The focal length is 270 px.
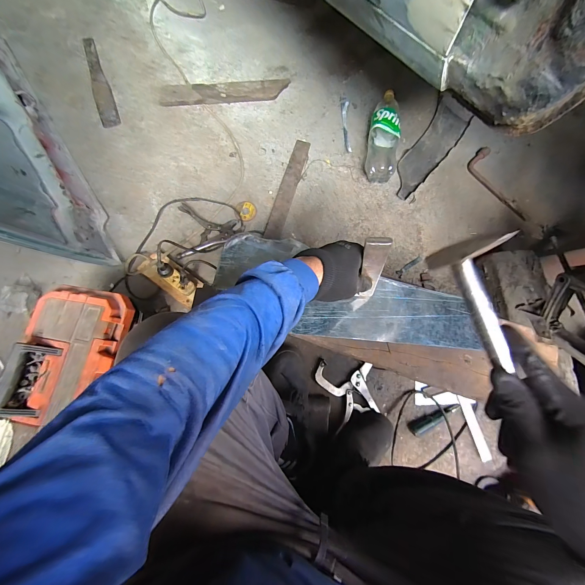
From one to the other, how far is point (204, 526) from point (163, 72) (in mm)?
1344

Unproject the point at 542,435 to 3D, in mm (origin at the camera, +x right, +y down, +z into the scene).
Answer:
(210, 120, 227)

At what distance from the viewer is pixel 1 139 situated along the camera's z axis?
72.5cm

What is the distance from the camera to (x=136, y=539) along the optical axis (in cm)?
17.3

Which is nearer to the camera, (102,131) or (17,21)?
(102,131)

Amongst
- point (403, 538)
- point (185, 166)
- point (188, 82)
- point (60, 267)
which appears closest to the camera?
point (403, 538)

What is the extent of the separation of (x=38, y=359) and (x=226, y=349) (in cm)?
52.8

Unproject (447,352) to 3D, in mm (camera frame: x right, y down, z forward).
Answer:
(284, 110, 495)

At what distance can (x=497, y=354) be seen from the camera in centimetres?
27.3

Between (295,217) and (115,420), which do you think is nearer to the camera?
(115,420)

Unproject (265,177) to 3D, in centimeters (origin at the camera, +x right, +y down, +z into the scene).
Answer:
(-9.1, -38.4, 90.5)

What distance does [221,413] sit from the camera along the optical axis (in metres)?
0.266

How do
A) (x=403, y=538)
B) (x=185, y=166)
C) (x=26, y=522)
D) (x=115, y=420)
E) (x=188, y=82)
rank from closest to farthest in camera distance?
(x=26, y=522) < (x=115, y=420) < (x=403, y=538) < (x=185, y=166) < (x=188, y=82)

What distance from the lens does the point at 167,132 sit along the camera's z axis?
0.939m

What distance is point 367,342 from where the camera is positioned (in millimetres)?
490

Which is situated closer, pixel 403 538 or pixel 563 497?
pixel 563 497

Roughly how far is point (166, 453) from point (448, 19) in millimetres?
606

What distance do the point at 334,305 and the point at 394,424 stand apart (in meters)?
0.438

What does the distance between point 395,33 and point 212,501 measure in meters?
0.754

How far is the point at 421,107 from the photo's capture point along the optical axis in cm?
100.0

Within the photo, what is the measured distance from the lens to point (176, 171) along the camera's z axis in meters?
0.903

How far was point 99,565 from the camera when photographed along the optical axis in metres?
0.153

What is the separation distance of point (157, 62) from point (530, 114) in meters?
1.226
